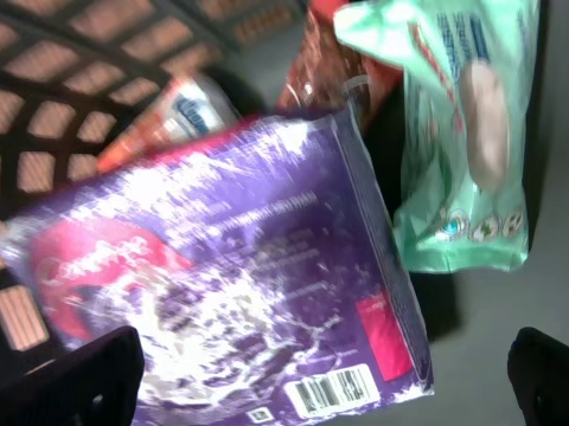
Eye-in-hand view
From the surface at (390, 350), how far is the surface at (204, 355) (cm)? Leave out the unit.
6.5

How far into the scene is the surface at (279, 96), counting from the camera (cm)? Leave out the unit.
19.1

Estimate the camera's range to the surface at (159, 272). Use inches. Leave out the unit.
5.2

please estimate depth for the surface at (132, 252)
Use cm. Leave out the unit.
13.1

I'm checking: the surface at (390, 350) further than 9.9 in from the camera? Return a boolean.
False

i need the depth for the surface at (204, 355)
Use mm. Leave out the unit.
137

